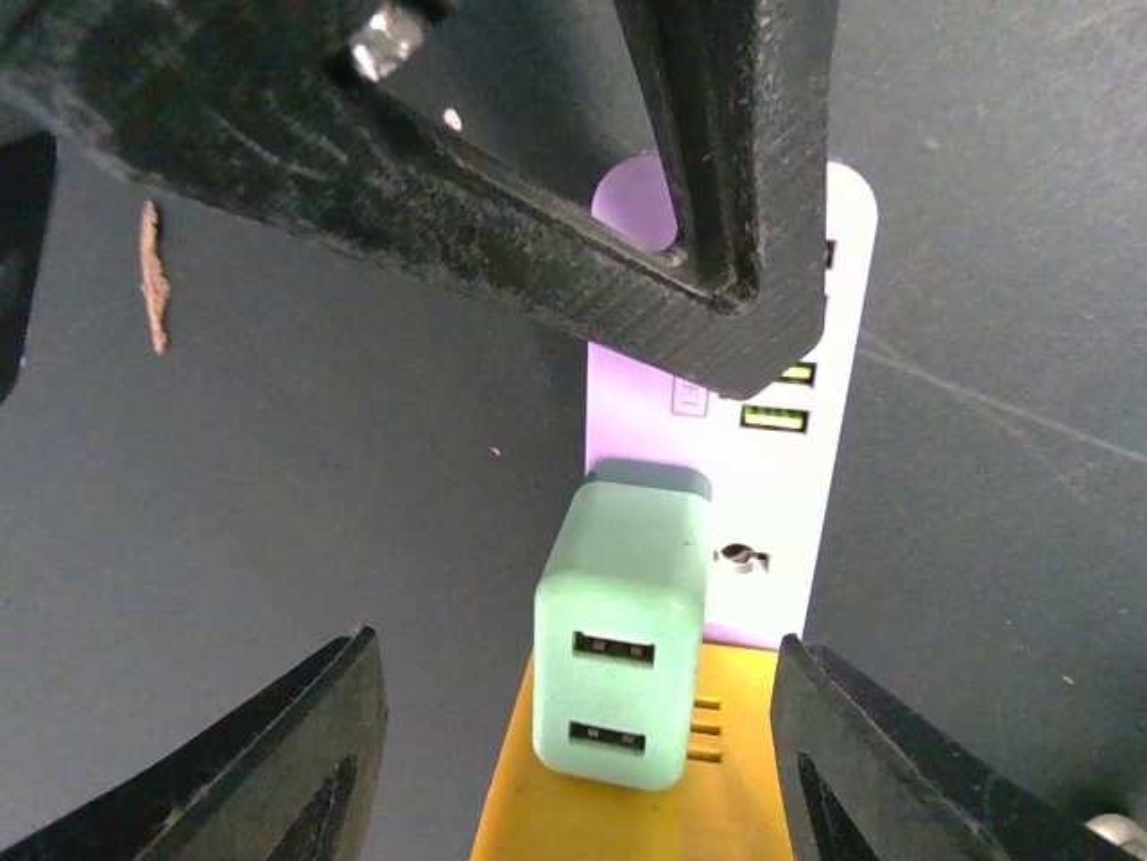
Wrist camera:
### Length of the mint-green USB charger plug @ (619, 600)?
0.057 meters.

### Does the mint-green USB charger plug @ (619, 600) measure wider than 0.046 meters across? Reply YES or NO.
NO.

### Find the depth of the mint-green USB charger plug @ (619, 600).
0.102 meters.

